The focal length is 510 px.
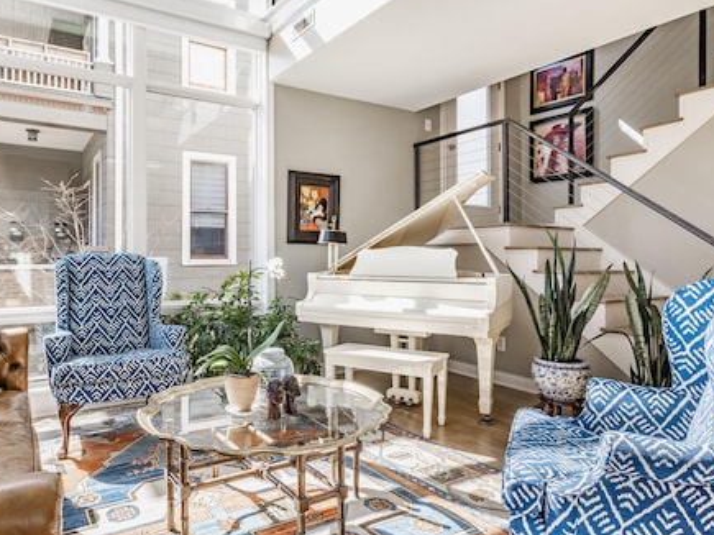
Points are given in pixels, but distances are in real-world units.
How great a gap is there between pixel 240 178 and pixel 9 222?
1.89 m

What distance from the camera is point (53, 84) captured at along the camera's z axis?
3.59 m

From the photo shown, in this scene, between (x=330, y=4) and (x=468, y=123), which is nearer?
(x=330, y=4)

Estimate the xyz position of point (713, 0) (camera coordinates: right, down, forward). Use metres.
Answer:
(2.21, -1.67, 3.31)

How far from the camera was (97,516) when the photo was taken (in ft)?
6.92

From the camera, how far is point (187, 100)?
4.23 metres

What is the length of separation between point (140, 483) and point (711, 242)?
3599 millimetres

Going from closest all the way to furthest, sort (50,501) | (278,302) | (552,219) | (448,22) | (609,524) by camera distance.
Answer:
(50,501) → (609,524) → (448,22) → (278,302) → (552,219)

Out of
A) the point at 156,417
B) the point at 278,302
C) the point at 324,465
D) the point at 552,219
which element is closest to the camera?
the point at 156,417

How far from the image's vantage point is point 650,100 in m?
4.83

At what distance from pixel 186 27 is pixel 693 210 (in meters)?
4.21

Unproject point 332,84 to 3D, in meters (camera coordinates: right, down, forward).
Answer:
(-0.24, -1.70, 4.65)

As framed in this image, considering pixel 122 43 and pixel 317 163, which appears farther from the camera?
pixel 317 163

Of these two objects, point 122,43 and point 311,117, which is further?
point 311,117

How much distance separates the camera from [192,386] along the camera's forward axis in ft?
7.89

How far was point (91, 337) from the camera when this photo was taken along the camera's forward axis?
10.4ft

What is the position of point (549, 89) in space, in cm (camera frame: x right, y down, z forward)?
(203, -191, 554)

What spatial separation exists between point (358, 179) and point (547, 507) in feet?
13.2

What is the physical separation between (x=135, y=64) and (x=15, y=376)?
8.46 feet

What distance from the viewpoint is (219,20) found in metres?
4.12

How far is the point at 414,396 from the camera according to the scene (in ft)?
12.7

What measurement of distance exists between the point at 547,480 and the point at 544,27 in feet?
10.3

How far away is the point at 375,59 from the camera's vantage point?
407cm
